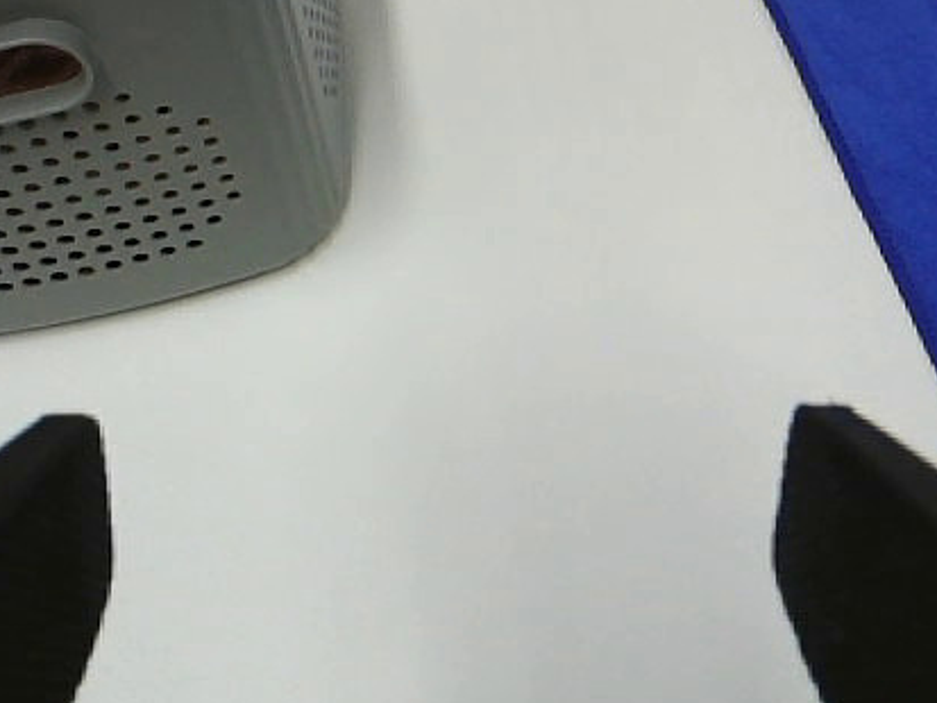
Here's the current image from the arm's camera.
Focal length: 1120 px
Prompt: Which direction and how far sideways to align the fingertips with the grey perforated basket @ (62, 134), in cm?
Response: 11.9 centimeters left

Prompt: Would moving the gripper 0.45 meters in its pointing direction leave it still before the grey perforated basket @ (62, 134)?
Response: no

